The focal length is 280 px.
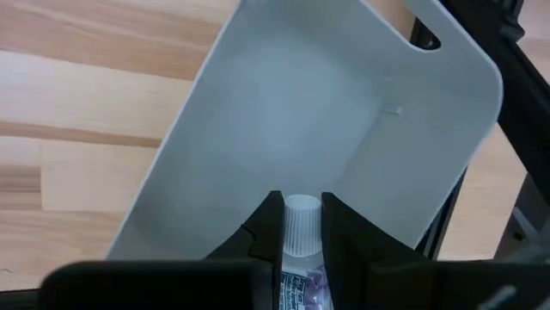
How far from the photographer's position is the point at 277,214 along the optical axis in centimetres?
8.2

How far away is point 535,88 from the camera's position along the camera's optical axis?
0.14 m

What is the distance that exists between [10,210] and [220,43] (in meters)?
0.16

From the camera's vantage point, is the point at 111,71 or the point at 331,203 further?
the point at 111,71

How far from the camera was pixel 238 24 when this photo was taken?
171 mm

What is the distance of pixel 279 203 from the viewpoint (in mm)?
92

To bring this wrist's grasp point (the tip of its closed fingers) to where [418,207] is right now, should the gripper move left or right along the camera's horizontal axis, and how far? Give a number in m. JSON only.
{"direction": "right", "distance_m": 0.071}

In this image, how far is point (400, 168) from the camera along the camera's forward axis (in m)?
0.18

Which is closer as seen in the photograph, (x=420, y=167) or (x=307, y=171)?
(x=420, y=167)

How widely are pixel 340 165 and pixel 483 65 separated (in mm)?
105

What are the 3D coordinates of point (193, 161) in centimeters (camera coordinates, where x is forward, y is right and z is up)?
(18.4, -5.4, -0.3)

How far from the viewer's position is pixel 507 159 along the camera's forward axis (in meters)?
0.28

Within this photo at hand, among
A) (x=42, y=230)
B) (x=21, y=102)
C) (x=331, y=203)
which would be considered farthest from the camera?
(x=42, y=230)

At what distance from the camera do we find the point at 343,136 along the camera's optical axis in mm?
208

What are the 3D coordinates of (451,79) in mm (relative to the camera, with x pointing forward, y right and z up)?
(152, 97, 42)

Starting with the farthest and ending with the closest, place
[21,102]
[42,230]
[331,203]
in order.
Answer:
[42,230] > [21,102] > [331,203]

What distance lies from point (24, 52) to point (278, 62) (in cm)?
14.0

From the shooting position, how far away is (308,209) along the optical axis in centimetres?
10.3

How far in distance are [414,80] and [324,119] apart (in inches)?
2.47

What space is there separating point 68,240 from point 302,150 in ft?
0.55

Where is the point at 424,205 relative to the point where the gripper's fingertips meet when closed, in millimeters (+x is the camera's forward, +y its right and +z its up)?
(47, 74, -9)

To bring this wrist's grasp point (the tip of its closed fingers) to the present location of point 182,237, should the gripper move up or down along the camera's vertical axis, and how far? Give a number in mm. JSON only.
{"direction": "down", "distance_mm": 39}

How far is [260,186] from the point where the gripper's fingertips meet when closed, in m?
0.10

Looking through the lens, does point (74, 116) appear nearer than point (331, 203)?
No

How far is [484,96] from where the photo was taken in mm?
141

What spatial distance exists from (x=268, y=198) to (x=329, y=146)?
119 mm

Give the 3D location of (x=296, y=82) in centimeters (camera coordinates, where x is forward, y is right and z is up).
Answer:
(18.9, 1.5, 5.0)
